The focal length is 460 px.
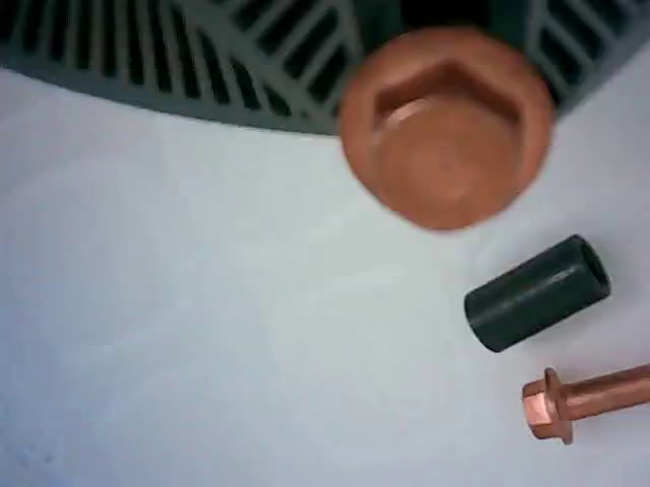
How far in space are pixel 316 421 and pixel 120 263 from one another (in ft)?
0.434

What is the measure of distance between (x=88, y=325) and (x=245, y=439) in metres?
0.098

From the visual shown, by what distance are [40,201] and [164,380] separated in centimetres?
11.6

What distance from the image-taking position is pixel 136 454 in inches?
8.67

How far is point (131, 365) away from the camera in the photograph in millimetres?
230

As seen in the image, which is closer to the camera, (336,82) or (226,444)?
(336,82)

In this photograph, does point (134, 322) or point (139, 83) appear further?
point (134, 322)

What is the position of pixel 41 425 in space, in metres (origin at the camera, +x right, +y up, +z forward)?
(-0.134, -0.086, 0.217)

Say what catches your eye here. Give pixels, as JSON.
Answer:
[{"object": "loose bolt", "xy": [584, 398]}, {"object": "copper bolt", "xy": [446, 122]}, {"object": "black sleeve", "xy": [538, 295]}]

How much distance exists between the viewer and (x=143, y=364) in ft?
0.759

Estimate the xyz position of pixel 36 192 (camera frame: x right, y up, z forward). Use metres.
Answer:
(-0.154, 0.027, 0.245)

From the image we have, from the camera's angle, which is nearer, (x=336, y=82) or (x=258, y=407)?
(x=336, y=82)

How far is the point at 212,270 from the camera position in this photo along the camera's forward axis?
251mm

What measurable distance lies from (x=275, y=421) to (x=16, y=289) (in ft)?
0.480

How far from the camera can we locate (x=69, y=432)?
0.715 feet

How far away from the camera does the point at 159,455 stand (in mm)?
222

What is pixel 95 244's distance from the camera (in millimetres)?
243

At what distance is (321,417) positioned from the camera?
240mm
